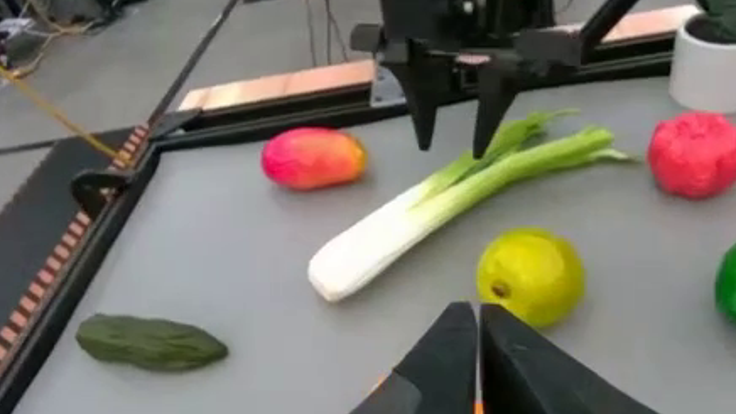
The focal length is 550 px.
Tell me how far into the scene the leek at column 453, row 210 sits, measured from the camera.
48.0 cm.
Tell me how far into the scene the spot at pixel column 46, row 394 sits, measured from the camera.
46.0 cm.
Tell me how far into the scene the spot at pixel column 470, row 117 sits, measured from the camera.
62.7 cm.
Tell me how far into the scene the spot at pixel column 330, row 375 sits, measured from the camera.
40.6 cm.
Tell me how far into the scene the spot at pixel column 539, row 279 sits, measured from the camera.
35.5 cm.
